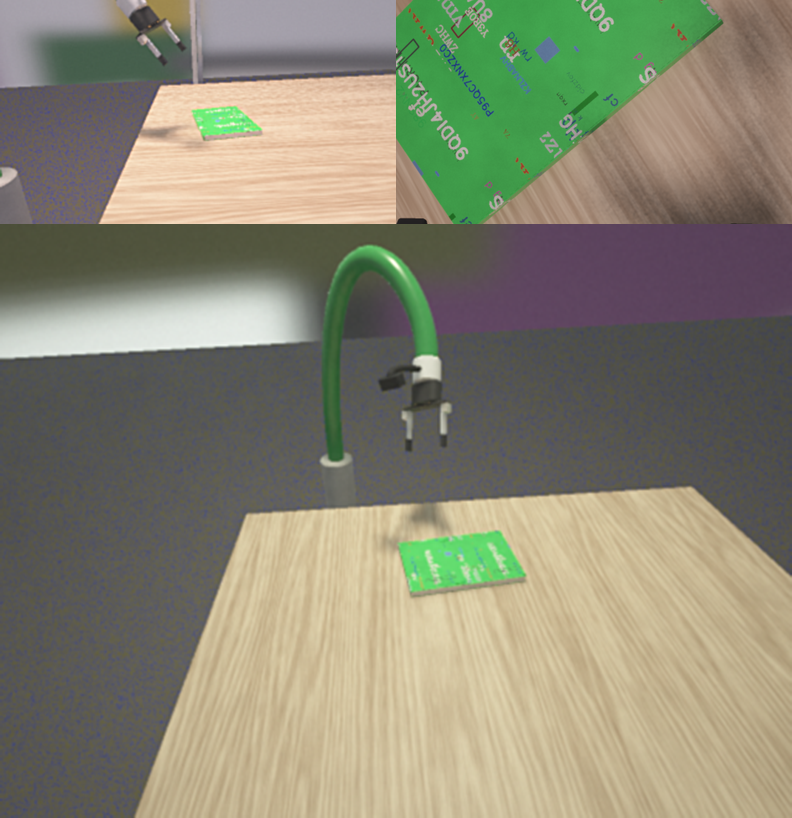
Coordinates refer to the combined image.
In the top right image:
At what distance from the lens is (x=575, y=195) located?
35.3 cm

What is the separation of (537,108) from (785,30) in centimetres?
16.2

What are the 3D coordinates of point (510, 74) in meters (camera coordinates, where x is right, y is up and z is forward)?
(-0.056, 0.025, 0.349)

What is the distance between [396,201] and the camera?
1.304ft

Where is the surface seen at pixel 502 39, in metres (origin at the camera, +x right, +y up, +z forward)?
(-0.062, 0.049, 0.351)

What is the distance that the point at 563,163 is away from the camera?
1.165ft

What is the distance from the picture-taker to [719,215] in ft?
1.063

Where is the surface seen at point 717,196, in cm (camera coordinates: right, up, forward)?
(7.7, -5.3, 32.4)

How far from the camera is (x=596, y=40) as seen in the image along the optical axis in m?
0.330

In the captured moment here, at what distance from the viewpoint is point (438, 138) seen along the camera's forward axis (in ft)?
1.207

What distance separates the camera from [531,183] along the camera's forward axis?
0.361 m

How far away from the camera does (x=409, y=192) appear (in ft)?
1.292

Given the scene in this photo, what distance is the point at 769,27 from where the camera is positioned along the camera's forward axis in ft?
1.025
